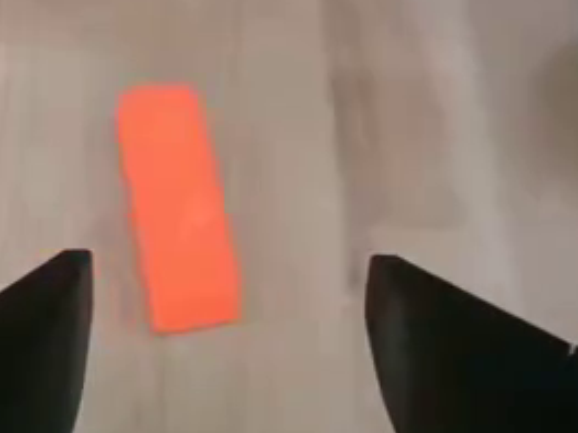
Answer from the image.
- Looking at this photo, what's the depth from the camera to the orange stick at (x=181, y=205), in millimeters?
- Approximately 174 mm.
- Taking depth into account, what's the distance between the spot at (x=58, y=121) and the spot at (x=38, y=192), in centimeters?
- It comes to 2.0 cm.
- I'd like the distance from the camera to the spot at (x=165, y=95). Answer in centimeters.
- The spot at (x=165, y=95) sits about 18.2 cm away.
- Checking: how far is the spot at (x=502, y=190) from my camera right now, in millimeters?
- Looks like 212 mm.
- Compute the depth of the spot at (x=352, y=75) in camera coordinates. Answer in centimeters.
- Looks like 20.8 cm.
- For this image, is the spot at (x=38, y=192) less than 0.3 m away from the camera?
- Yes
